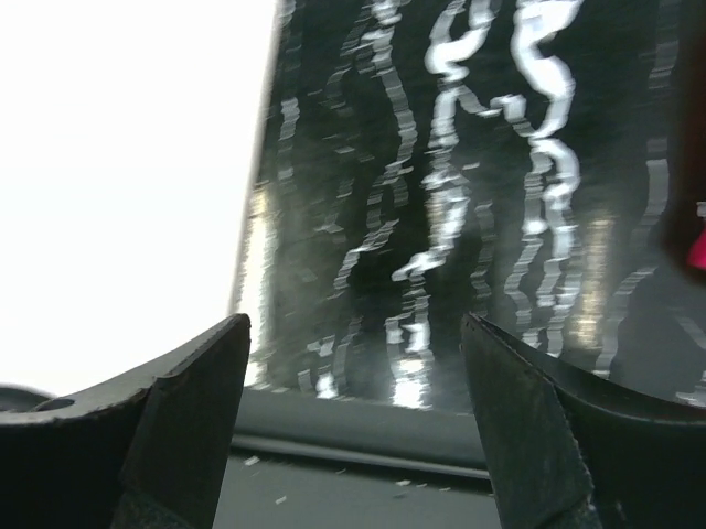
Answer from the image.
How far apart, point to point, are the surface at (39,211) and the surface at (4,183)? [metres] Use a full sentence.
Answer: Measured in 3D, the distance from the surface at (39,211) to the surface at (4,183) is 0.022 metres.
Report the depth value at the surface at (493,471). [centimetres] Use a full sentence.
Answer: The surface at (493,471) sits 11.6 centimetres from the camera.
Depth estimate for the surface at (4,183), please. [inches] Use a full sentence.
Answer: The distance between the lens and the surface at (4,183) is 8.7 inches.
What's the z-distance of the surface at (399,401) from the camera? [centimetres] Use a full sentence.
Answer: The surface at (399,401) lies at roughly 23.1 centimetres from the camera.
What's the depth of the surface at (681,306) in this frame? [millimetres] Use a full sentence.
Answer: The camera is separated from the surface at (681,306) by 210 millimetres.
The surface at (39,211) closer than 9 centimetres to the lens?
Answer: no
